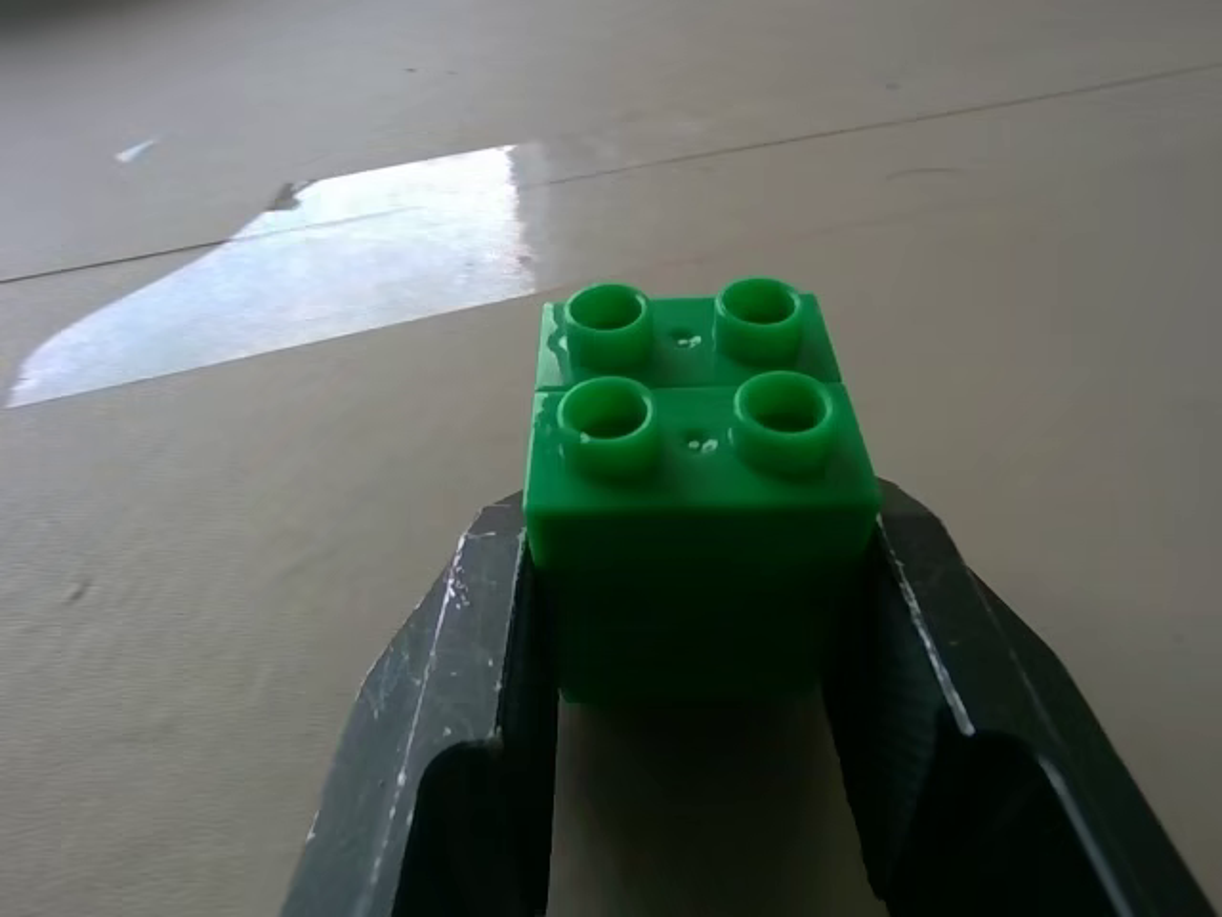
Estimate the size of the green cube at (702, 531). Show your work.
Real span: about 4.6 cm
Opposite edges: (693, 299), (709, 698)
Span in pixels = sqrt((709 - 693)^2 + (698 - 299)^2) = 399 px
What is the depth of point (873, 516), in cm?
6.9
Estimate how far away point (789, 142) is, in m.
0.182
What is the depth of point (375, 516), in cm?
11.0
